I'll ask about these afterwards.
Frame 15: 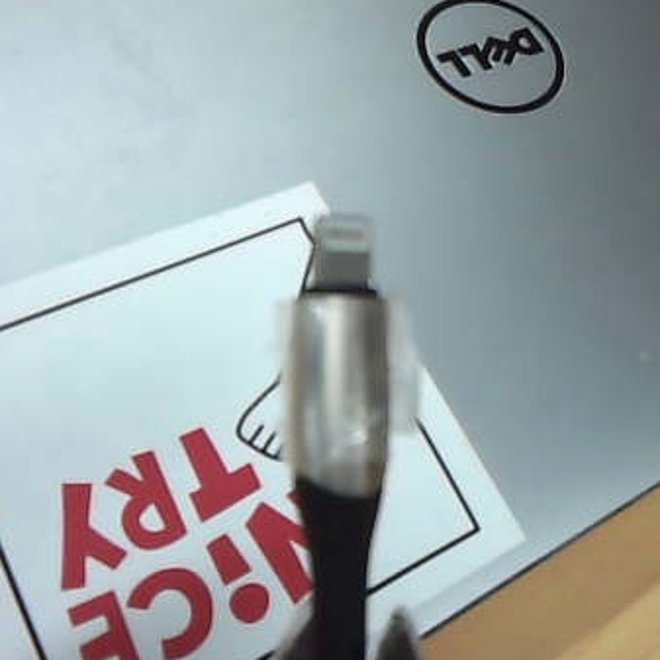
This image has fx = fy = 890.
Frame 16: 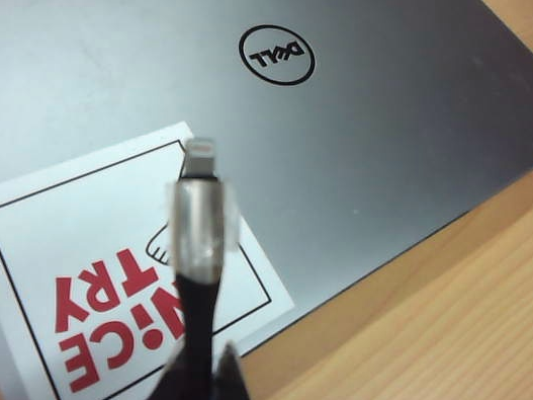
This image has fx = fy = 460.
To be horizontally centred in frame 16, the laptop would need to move left.
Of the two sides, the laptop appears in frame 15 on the right.
